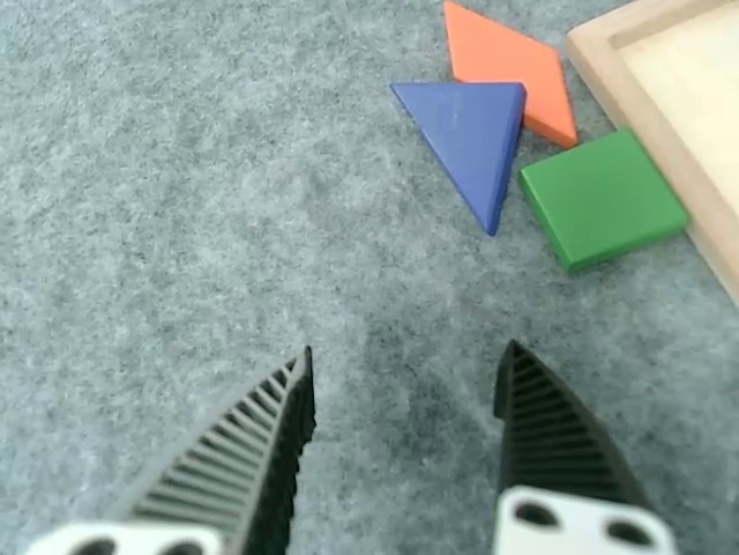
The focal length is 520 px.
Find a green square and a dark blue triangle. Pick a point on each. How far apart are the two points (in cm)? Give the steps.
Green square: pixel (602, 199), depth ≈ 15.6 cm
Dark blue triangle: pixel (468, 121), depth ≈ 17.0 cm
Offset in the image plane ≈ 4.6 cm
Depth offset = 17.0 − 15.6 = 1.4 cm
Straight-line distance = √(offset in the image plane² + depth offset²) = √(4.6² + 1.4²) = 4.8 cm
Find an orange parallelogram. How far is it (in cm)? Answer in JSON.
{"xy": [489, 52], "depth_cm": 18.1}
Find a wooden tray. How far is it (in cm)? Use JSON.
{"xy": [658, 60], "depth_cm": 17.5}
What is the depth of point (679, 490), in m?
0.14
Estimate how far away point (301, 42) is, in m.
0.21
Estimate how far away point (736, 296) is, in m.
0.15
